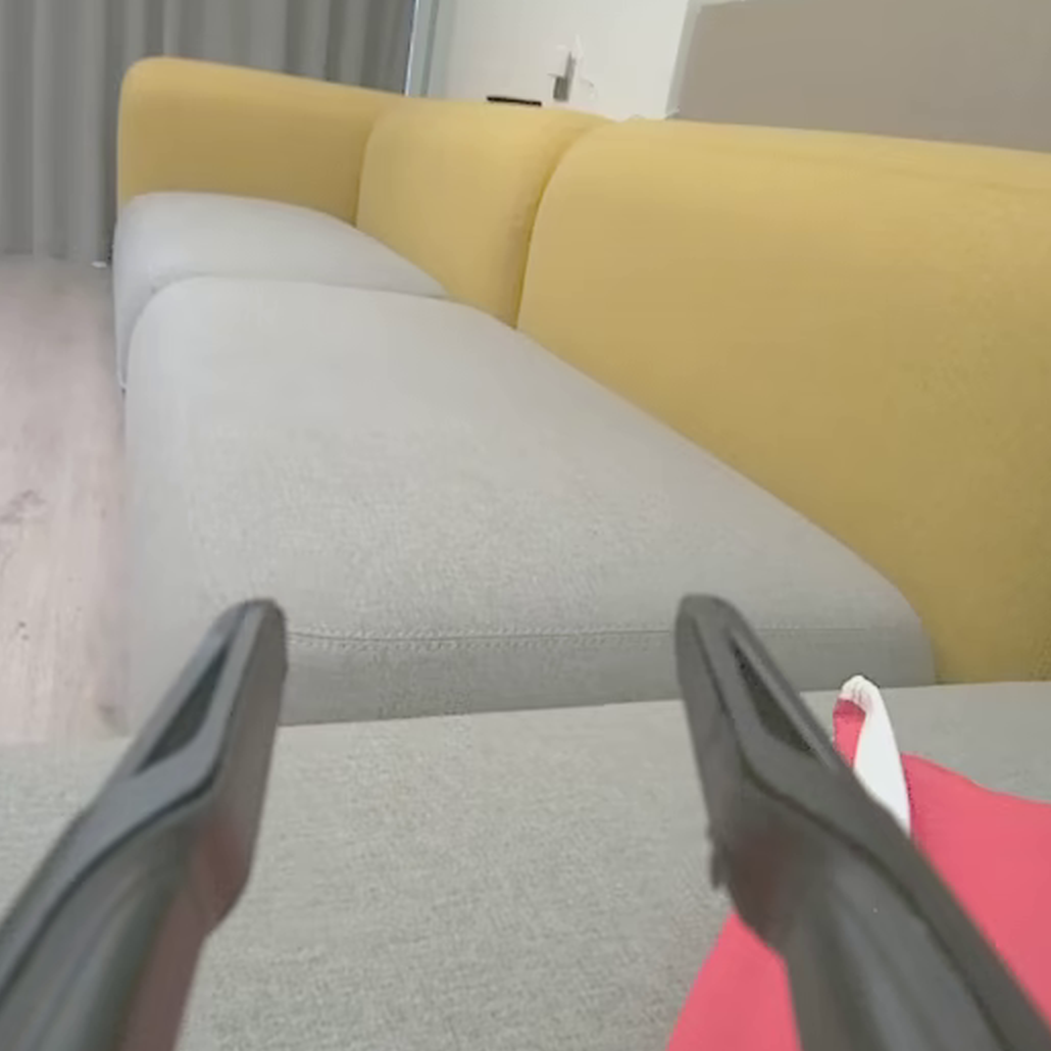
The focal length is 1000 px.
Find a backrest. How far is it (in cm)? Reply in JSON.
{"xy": [1049, 360], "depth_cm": 72.7}
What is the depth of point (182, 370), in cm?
103.6
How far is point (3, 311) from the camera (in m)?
2.518
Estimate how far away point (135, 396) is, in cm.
115.4
